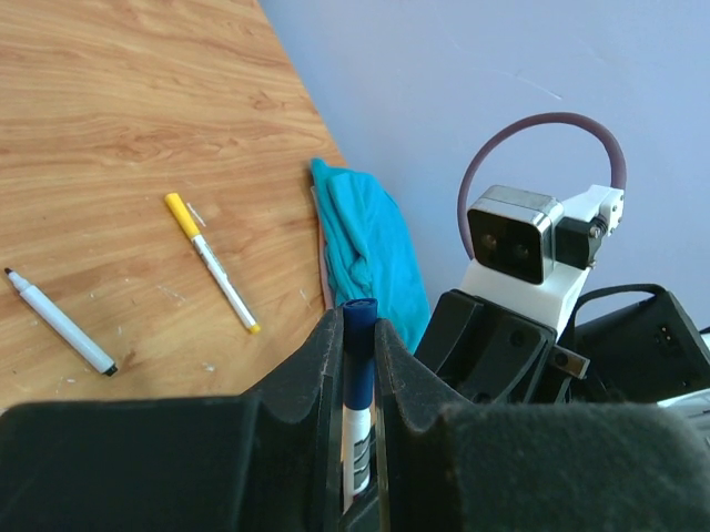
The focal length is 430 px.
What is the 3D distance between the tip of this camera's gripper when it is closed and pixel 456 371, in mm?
87

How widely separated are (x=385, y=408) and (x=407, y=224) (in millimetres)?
714

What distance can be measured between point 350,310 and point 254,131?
45.9 centimetres

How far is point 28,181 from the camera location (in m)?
0.285

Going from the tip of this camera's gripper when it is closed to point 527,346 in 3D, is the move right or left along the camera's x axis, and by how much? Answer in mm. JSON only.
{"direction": "right", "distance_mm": 75}

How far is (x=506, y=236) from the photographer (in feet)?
0.700

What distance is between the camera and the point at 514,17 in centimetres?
63.5

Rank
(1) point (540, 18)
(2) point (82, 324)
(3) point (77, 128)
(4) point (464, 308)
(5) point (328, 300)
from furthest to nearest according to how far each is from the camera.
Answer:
(1) point (540, 18)
(5) point (328, 300)
(3) point (77, 128)
(2) point (82, 324)
(4) point (464, 308)

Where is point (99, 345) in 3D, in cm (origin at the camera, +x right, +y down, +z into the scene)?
(-17.1, 4.9, 27.9)

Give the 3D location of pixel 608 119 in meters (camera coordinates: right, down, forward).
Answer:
(0.358, -0.219, 0.623)

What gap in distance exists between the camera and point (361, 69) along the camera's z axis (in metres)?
0.738

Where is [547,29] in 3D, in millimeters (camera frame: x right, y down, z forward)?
(270, -350, 623)

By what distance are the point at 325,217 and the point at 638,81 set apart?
478mm

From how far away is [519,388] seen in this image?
199mm

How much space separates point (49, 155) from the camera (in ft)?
0.998

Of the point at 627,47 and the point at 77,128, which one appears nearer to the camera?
the point at 77,128

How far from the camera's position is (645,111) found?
605mm

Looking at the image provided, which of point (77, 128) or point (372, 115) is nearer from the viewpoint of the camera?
point (77, 128)

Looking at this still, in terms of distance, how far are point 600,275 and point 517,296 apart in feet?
1.792

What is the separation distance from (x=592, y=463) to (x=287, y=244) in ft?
1.571

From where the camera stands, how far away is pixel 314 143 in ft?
2.179

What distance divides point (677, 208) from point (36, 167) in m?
0.755

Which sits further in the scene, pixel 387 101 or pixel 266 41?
pixel 387 101

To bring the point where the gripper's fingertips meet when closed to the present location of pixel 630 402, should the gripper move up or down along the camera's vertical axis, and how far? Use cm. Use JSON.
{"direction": "down", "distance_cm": 5.7}

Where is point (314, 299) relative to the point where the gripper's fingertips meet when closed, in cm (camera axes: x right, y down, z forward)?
(-5.3, 1.5, 34.4)

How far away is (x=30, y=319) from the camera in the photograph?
0.829ft

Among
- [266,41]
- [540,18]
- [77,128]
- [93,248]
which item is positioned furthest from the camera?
[266,41]
